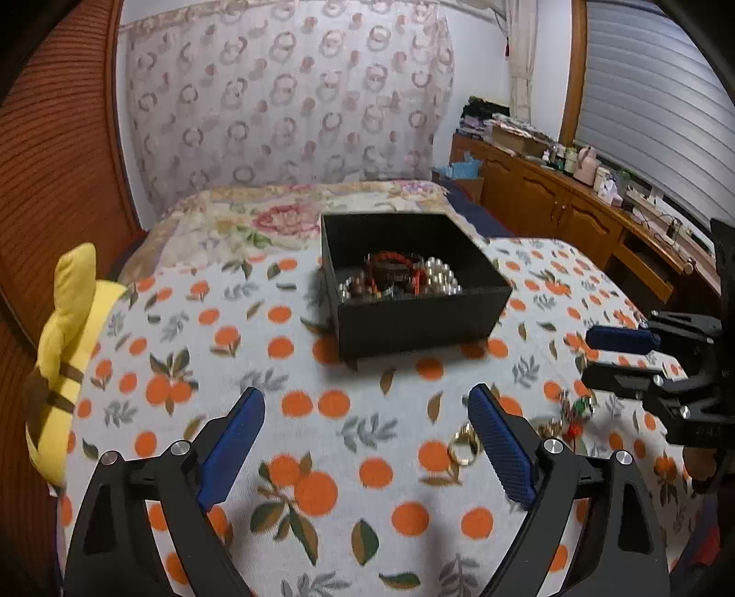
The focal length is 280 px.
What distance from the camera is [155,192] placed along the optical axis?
148.7 centimetres

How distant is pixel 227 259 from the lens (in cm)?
77.2

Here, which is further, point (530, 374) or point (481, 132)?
point (481, 132)

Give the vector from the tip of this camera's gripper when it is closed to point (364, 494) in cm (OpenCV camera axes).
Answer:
(-0.2, 6.7, 0.5)

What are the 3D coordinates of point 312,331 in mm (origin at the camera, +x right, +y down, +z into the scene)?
(-44, 15, 222)

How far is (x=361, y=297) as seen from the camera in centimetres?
22.5

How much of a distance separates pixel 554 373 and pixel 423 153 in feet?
7.070

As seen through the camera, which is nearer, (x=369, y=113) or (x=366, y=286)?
(x=366, y=286)

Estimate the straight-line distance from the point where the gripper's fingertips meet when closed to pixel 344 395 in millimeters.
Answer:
58

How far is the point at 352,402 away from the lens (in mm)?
179

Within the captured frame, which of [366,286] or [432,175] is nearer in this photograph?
[366,286]

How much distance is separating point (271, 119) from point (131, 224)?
1196mm

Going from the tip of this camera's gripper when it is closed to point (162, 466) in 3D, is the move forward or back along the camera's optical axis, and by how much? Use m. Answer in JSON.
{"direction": "back", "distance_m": 0.075}

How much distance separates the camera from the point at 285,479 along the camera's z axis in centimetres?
13.7

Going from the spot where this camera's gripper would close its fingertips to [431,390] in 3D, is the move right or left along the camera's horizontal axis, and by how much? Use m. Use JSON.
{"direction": "right", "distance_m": 0.045}

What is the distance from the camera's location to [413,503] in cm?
13.2

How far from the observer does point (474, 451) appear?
0.156 meters

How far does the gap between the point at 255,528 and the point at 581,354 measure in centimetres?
30.2

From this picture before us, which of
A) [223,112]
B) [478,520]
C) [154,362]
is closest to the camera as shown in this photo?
[478,520]

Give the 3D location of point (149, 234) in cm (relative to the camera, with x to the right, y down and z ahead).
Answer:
(-83.8, -30.1, 81.9)

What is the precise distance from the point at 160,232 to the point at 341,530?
1.111m

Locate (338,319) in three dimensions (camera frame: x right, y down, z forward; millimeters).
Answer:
(-18, 4, 175)

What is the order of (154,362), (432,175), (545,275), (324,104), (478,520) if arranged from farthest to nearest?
(432,175), (324,104), (545,275), (154,362), (478,520)

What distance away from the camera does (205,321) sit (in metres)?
0.220

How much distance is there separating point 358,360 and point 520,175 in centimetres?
175.1

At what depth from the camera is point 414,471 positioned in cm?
14.7

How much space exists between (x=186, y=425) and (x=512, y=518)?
21.7 centimetres
